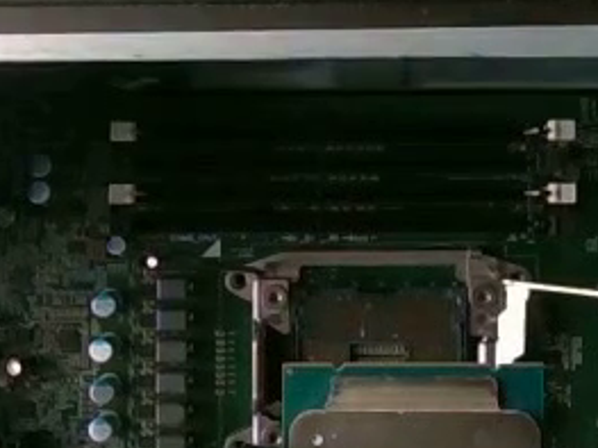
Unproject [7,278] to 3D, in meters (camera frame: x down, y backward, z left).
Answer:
(0.018, -0.319, 0.099)

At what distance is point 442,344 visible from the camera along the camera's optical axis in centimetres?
30.3

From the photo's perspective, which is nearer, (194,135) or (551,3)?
(551,3)

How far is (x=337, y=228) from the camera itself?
0.31m

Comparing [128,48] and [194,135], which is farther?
[194,135]

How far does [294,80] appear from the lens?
0.30 m

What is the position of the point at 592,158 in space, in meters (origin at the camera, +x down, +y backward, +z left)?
(-0.023, -0.300, -0.100)

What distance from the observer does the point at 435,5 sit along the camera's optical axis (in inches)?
6.12

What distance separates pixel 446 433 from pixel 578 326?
6.66 inches

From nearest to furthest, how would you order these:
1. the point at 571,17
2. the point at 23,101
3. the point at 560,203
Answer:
the point at 571,17 < the point at 560,203 < the point at 23,101

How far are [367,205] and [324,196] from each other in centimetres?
1.5

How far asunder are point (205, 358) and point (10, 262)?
0.246 ft

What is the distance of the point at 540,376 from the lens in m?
0.16

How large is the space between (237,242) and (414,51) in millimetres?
164

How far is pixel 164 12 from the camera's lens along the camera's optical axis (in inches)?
6.32

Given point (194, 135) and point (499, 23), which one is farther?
point (194, 135)

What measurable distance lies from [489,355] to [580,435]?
4.3cm

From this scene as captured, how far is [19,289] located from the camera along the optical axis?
1.045 feet

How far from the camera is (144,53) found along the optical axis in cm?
16.1

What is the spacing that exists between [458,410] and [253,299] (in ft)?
0.54

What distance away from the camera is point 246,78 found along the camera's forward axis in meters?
0.31

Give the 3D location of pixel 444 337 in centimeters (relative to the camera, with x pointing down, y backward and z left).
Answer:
(3.7, -30.3, -4.9)

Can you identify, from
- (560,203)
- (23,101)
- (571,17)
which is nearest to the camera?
(571,17)
